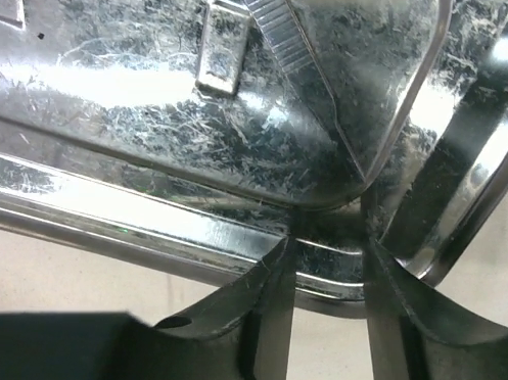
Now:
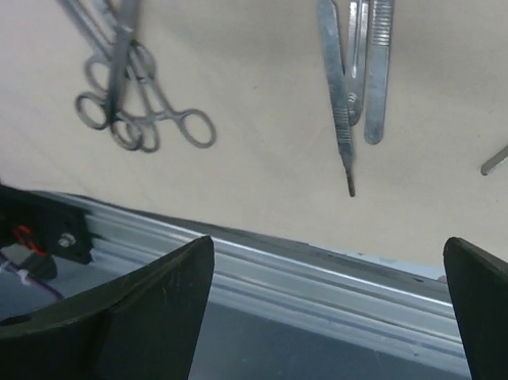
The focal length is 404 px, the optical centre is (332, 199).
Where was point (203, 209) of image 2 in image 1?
out of view
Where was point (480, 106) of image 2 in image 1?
out of view
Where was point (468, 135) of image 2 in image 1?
out of view
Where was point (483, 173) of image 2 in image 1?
out of view
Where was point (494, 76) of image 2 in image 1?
out of view
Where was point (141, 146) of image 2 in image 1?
out of view
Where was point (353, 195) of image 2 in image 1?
out of view
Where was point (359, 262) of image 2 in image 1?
out of view
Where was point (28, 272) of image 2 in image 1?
out of view
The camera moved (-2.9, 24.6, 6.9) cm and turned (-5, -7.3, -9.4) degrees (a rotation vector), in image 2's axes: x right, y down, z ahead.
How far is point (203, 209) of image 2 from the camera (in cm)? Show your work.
Match in image 1: out of view, so can't triangulate
Depth: about 32.1 cm
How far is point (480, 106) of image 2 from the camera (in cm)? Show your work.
Match in image 1: out of view, so can't triangulate
Depth: about 22.1 cm
